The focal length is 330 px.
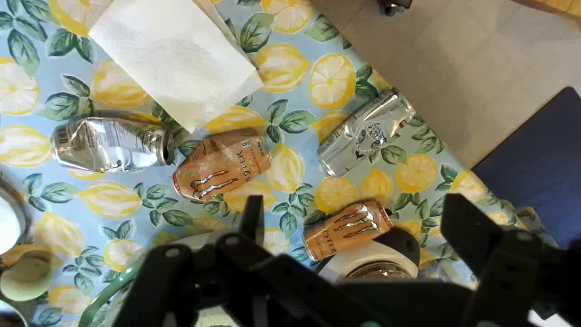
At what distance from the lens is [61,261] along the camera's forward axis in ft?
1.91

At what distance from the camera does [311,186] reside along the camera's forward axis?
0.57 metres

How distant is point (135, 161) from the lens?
0.48 m

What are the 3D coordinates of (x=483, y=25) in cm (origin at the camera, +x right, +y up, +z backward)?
(71.5, 52.8, -125.3)

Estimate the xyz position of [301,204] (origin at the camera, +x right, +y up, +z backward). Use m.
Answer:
(0.014, -0.068, -0.588)

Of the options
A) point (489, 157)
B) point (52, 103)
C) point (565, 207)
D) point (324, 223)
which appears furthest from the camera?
point (565, 207)

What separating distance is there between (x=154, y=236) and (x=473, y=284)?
0.65 meters

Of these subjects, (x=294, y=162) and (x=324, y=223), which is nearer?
(x=294, y=162)

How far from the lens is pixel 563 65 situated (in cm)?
134.9

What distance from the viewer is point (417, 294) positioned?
0.09m

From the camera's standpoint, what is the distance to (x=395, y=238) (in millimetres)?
622

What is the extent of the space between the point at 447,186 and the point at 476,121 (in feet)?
3.27

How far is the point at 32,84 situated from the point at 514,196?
5.993ft

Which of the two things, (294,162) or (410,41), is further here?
(410,41)

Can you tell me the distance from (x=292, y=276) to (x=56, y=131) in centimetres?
48.1

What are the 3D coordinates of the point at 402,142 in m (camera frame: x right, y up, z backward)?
(0.185, 0.040, -0.560)

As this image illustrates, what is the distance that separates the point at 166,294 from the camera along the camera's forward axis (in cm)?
8.9

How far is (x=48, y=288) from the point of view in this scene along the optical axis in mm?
608

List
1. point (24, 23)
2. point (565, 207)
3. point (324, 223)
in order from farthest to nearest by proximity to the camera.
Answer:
1. point (565, 207)
2. point (324, 223)
3. point (24, 23)

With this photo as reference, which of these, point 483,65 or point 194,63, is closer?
point 194,63

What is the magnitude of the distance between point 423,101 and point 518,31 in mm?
417

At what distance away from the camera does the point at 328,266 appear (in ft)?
2.04

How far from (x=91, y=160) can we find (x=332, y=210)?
39.1 cm
